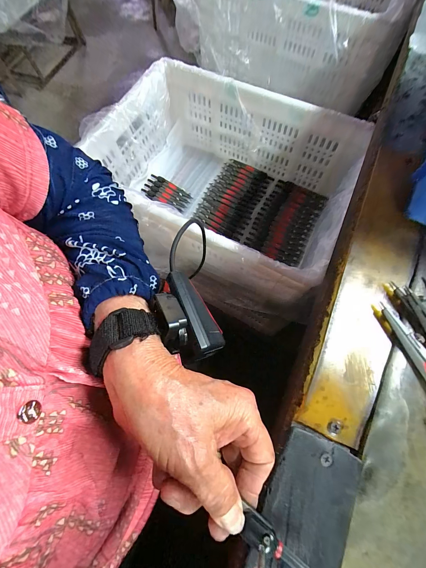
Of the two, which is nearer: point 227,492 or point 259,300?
point 227,492

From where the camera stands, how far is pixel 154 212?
380 mm

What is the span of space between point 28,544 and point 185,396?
11.2 centimetres

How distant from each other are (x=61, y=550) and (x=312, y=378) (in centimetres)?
21.4

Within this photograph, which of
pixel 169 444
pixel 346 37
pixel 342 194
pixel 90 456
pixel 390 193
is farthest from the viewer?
pixel 346 37

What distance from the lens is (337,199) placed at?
1.364 ft

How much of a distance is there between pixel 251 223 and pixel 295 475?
0.50 meters

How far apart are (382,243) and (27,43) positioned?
1.91m

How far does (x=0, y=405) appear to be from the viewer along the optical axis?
0.13 metres

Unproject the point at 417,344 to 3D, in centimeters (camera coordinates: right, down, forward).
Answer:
(15.4, 4.5, 18.0)

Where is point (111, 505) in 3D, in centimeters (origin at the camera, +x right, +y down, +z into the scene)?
(-8.2, 18.0, 19.4)

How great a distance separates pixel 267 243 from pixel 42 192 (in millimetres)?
453

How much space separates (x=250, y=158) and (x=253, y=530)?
26.21 inches

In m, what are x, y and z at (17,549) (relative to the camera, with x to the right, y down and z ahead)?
(-0.100, 0.136, 0.123)

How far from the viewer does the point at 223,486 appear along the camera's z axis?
0.13 metres

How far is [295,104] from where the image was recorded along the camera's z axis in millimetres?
448

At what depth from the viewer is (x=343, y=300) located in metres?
0.20

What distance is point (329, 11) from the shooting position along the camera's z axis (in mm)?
504

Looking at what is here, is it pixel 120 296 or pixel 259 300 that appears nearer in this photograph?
pixel 120 296

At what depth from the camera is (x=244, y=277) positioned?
0.45 meters

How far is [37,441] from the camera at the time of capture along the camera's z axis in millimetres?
139

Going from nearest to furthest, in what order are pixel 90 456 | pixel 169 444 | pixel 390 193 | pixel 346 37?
pixel 169 444, pixel 90 456, pixel 390 193, pixel 346 37

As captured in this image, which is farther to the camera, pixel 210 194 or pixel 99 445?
pixel 210 194
